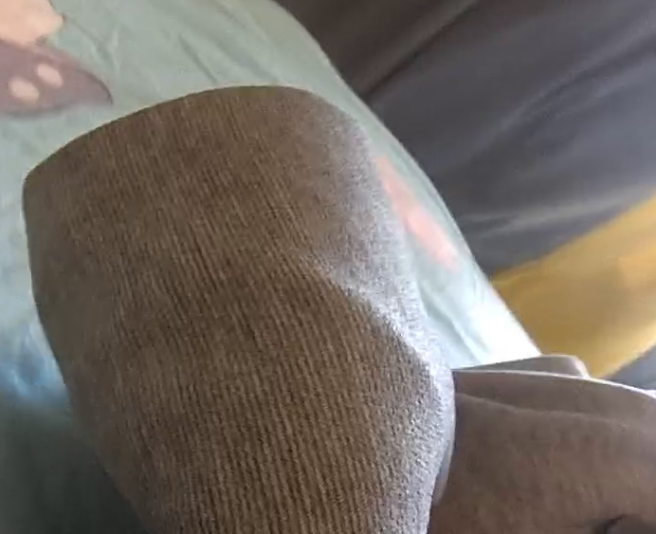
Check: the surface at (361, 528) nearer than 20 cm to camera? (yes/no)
yes

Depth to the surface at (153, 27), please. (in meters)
It's roughly 0.448 m from the lens.

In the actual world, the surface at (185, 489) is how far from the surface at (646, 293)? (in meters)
I get 1.327 m.

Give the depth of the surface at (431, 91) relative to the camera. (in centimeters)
Roughly 127.9 cm from the viewpoint.

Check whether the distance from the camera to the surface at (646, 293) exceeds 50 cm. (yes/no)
yes

